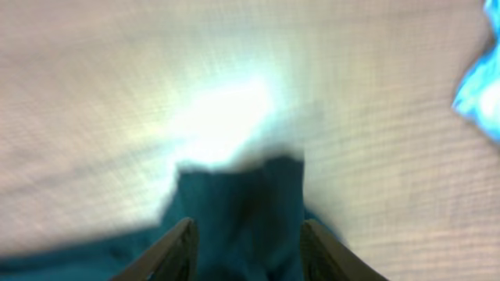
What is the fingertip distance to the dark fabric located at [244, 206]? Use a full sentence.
The distance from the fingertips to the dark fabric is 13.1 cm.

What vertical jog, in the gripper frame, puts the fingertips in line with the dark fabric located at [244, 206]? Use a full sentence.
The TCP, moving up or down in the gripper frame to center on the dark fabric located at [244, 206], needs to go 7.5 cm down.

